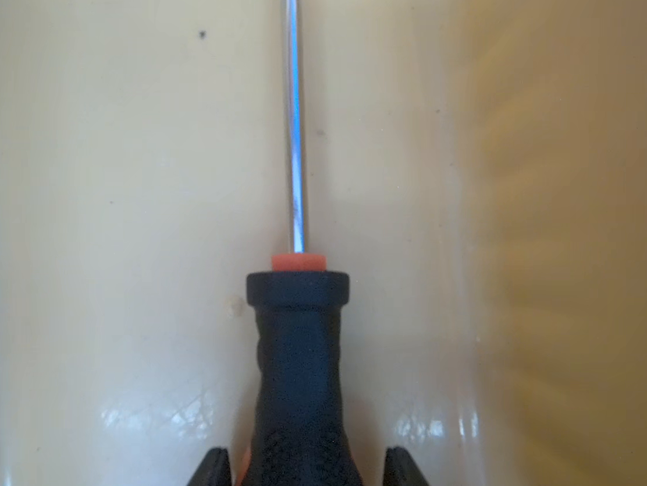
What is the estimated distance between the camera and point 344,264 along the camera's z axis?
110 mm

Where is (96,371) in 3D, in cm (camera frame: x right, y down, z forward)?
(-6.1, 3.2, 10.4)

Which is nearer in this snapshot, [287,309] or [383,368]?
[287,309]

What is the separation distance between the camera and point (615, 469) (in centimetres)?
7.7

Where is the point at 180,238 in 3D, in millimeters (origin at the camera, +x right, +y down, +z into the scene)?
(-40, -1, 107)

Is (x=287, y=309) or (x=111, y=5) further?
(x=111, y=5)

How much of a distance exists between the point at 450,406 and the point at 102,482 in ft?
0.314

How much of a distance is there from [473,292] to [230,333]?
0.067 meters

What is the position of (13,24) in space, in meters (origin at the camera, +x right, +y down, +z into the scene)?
(-0.086, -0.057, 0.108)

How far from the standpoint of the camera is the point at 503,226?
101 mm

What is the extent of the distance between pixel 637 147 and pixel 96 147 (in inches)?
4.85

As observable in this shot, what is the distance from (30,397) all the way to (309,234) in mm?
85

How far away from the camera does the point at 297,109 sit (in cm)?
11.1

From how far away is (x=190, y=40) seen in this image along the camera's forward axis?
0.111 m

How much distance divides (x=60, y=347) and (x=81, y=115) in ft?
0.195

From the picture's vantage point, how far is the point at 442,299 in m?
0.110

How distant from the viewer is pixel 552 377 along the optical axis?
0.090 m

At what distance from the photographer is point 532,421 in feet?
0.318

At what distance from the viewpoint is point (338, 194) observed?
0.363 ft

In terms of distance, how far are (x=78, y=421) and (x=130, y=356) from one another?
0.069 ft
